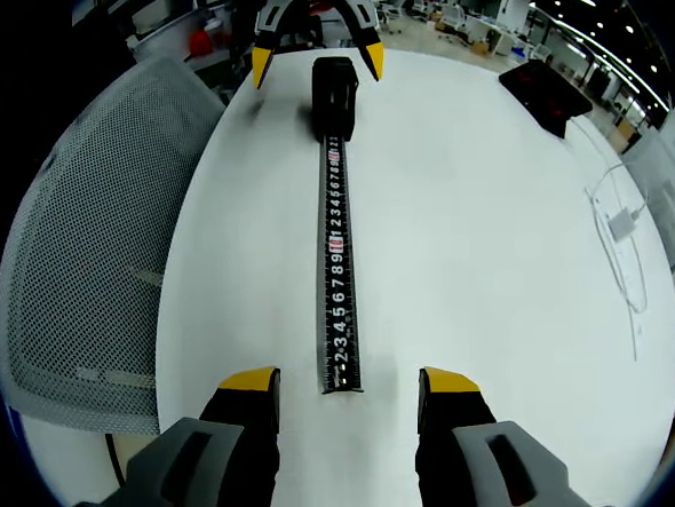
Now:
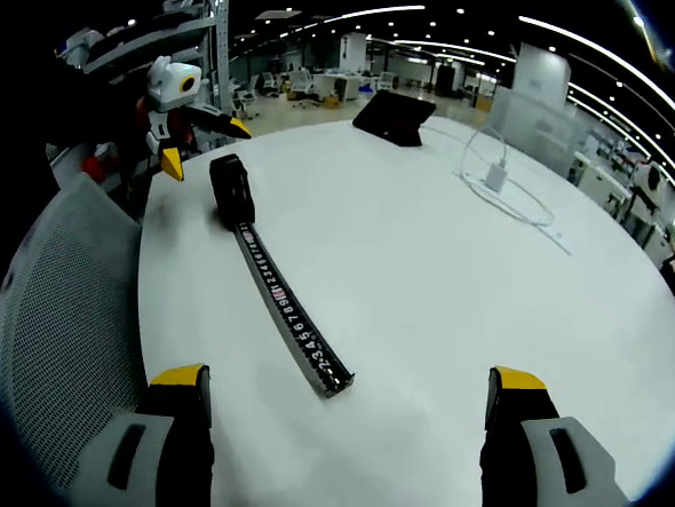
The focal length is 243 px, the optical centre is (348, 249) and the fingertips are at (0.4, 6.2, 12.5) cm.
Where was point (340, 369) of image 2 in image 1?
[354, 372]
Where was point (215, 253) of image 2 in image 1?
[293, 160]
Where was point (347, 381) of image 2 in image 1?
[353, 388]
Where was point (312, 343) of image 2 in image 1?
[342, 326]
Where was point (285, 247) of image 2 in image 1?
[368, 181]
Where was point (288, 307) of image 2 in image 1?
[339, 266]
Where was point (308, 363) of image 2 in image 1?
[325, 347]
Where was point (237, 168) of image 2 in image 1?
[347, 75]
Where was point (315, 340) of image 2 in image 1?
[347, 323]
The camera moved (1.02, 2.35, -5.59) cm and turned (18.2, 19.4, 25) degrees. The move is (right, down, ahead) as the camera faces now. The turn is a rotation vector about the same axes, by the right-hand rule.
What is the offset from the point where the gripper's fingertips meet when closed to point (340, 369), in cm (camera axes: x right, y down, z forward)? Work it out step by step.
In image 1: (354, 372)
Lens distortion: small
With the camera's turn undone = (354, 372) rotated by (-18.2, -19.4, -25) degrees = (349, 493)
Shift in y = 493 − 369 = 124 px
Pixels from centre = 493 − 249 = 244 px
Depth = (focal length × move down − pixels from centre × move ahead) / shift = (243 × 2.35 − 244 × (-5.59)) / 124 = (571.05 − (-1363.96)) / 124 = 1935.01 / 124 = 15.6 cm
Right of the camera ≈ -0.6 cm
Down from the camera ≈ 8.4 cm
From the fingertips = (right, down, depth) − fingertips = (-0.6, 8.4, 15.6) − (0.4, 6.2, 12.5) = (-1.0, 2.2, 3.1) cm
Between the fingers? no
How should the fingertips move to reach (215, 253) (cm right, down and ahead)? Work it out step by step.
In image 1: (293, 160)
Lens distortion: too large to triangulate
Estimated depth ≈ 25.2 cm
Right of the camera ≈ -15.4 cm
Down from the camera ≈ 0.4 cm
From the fingertips = (right, down, depth) − fingertips = (-15.4, 0.4, 25.2) − (0.4, 6.2, 12.5) = (-15.8, -5.8, 12.7) cm
Between the fingers? no
